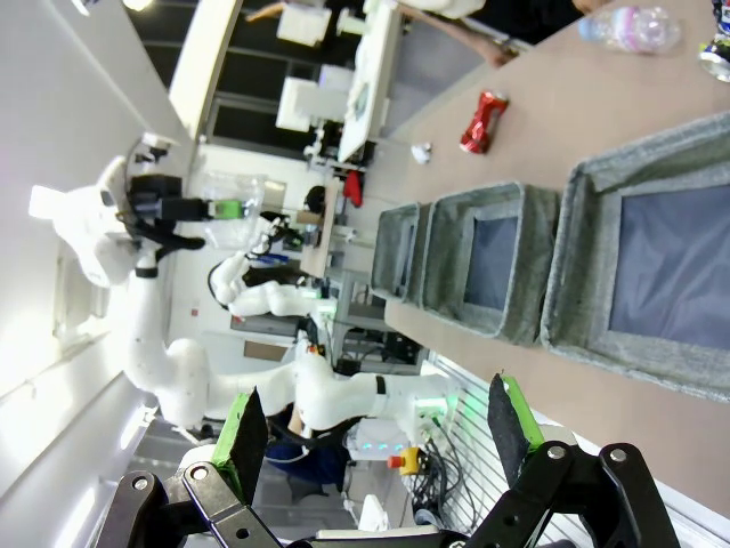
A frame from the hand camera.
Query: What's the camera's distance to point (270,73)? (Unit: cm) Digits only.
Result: 498.6
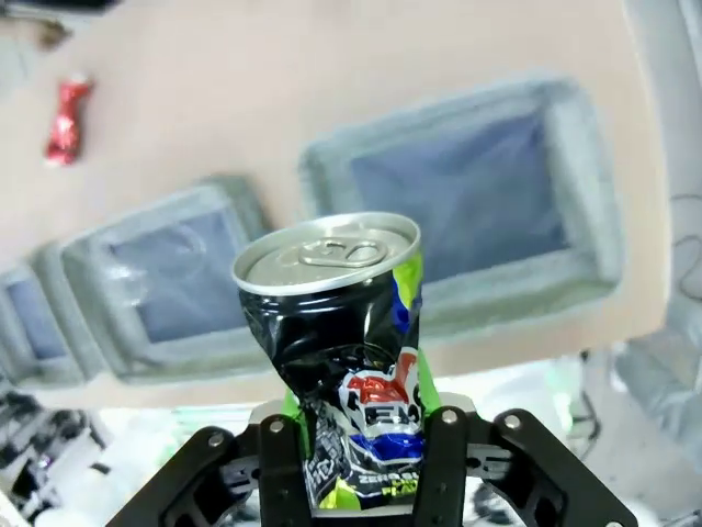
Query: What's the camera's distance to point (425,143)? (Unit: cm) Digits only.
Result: 39.3
